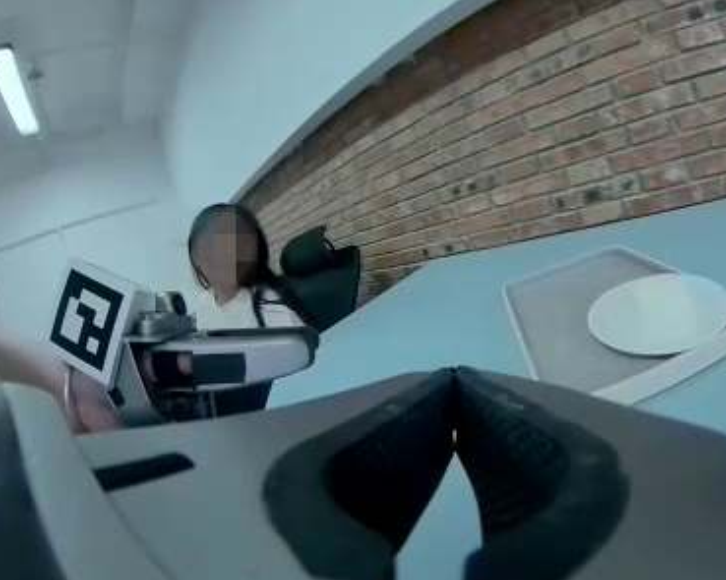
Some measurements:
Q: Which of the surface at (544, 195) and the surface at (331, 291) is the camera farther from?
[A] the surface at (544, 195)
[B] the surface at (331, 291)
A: [B]
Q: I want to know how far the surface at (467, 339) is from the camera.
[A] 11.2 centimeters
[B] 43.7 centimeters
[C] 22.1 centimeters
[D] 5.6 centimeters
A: [B]
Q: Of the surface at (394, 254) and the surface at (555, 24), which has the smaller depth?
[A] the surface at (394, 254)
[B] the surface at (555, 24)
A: [B]
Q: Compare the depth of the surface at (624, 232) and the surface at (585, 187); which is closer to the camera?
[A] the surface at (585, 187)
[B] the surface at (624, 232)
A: [B]
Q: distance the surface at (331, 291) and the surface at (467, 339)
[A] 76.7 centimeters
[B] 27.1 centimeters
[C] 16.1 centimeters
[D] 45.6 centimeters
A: [A]
